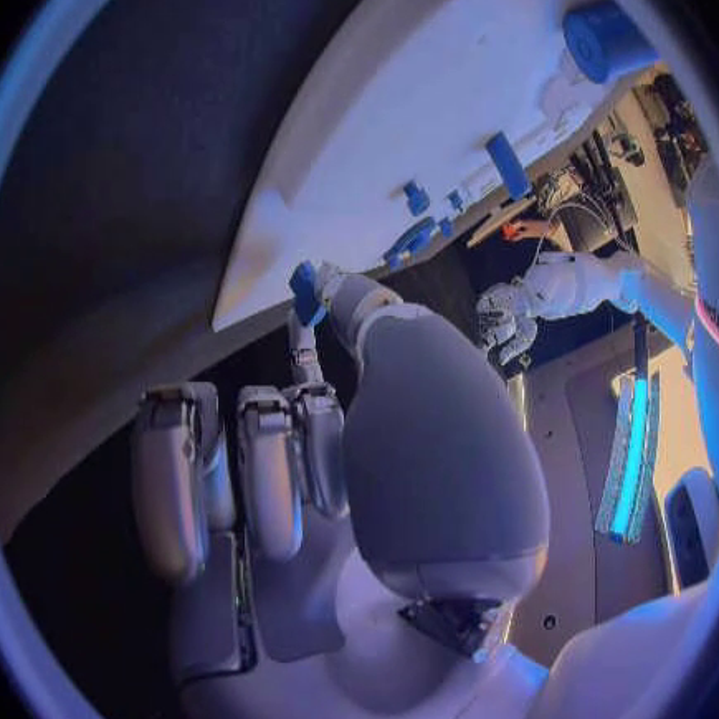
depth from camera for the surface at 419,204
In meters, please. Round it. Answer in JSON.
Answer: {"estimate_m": 0.11}
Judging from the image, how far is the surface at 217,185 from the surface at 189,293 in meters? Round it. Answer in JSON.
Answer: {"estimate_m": 0.06}
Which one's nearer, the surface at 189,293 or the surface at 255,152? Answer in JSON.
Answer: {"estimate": "surface at 255,152"}
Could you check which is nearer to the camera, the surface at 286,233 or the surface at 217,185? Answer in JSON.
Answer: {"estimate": "surface at 217,185"}
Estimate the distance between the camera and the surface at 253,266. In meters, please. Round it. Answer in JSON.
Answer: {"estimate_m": 0.12}
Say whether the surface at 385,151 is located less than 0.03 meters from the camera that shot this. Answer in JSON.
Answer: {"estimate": false}
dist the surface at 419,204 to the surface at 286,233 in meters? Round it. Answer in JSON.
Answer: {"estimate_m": 0.08}
